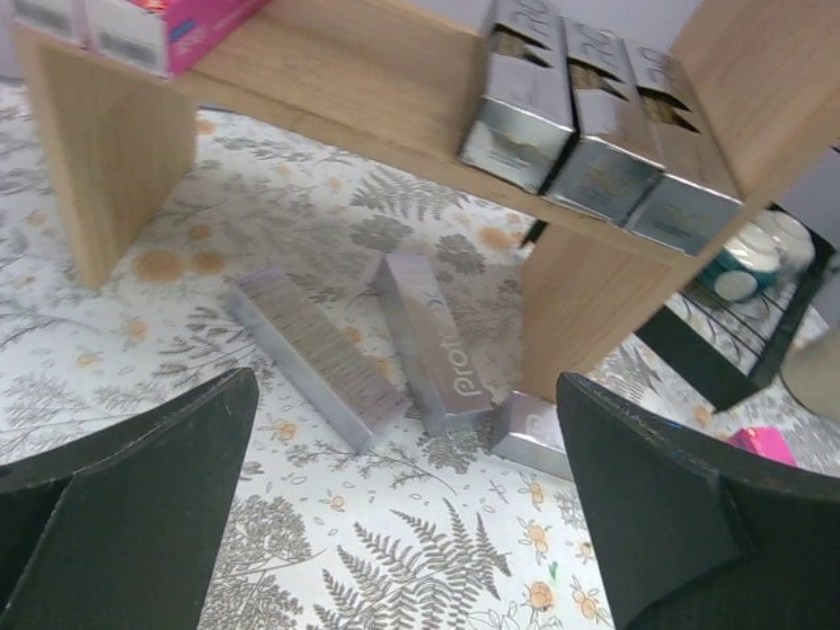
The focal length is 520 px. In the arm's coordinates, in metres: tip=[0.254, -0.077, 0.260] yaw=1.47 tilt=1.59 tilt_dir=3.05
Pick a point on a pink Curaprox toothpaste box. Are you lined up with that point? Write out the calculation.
Pink Curaprox toothpaste box: at (159, 36)
Spot straight below the gripper: (285, 585)
Error right in the image ≈ -0.118 m
Error up in the image ≈ 0.159 m
Image right, in the arm's axes = (cos(yaw), sin(yaw)) = (cos(1.47), sin(1.47)) = (0.101, 0.995)
Image up, in the arm's axes = (-sin(yaw), cos(yaw)) = (-0.995, 0.101)
Move = error right × image right + error up × image up = -0.118 × (0.101, 0.995) + 0.159 × (-0.995, 0.101) = (-0.170, -0.101) m
Goal = tip + move = (0.254, -0.077) + (-0.170, -0.101) = (0.084, -0.178) m
Length of the move = √((-0.170)² + (-0.101)²) = 0.198 m
Lined up (within 0.02 m)? 0.198 ≥ 0.02, so no
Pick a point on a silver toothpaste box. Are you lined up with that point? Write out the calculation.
Silver toothpaste box: at (696, 200)
Spot straight below the gripper: (285, 585)
Error right in the image ≈ 0.153 m
Error up in the image ≈ 0.139 m
Image right, in the arm's axes = (cos(yaw), sin(yaw)) = (cos(1.47), sin(1.47)) = (0.101, 0.995)
Image up, in the arm's axes = (-sin(yaw), cos(yaw)) = (-0.995, 0.101)
Move = error right × image right + error up × image up = 0.153 × (0.101, 0.995) + 0.139 × (-0.995, 0.101) = (-0.123, 0.166) m
Goal = tip + move = (0.254, -0.077) + (-0.123, 0.166) = (0.131, 0.089) m
Length of the move = √((-0.123)² + 0.166²) = 0.207 m
Lined up (within 0.02 m)? 0.207 ≥ 0.02, so no
